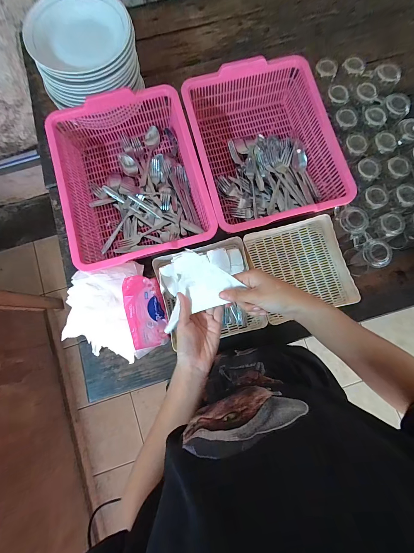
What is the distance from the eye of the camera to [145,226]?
0.64 meters

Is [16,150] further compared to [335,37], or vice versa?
[16,150]

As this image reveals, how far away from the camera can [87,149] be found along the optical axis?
67.8 centimetres

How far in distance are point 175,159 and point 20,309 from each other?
0.87 metres

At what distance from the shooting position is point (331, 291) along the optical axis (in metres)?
0.61

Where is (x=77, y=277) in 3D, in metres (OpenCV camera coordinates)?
(-0.268, 0.002, 0.528)

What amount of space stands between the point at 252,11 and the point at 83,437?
1.67 metres

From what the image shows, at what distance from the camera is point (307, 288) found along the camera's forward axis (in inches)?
24.55

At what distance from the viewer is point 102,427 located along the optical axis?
121.2 cm

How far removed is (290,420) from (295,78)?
738 millimetres

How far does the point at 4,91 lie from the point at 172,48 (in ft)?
2.30

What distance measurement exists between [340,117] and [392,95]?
148mm

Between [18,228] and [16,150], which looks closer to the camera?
[16,150]

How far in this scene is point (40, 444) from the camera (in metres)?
0.87

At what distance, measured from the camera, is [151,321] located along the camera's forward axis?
0.53 m

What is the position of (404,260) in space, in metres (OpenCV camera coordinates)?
(0.479, -0.038, 0.622)

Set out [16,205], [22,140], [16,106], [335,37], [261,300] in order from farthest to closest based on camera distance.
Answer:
[16,205] → [22,140] → [16,106] → [335,37] → [261,300]

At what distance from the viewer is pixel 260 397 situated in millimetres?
300

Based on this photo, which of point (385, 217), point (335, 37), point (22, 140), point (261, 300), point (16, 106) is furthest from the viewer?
point (22, 140)

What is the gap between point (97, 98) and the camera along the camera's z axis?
590 millimetres

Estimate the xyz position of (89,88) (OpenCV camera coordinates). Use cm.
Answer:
(-27.9, -44.7, 60.9)

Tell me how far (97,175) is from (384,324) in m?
1.43

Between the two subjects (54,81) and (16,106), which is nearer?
(54,81)
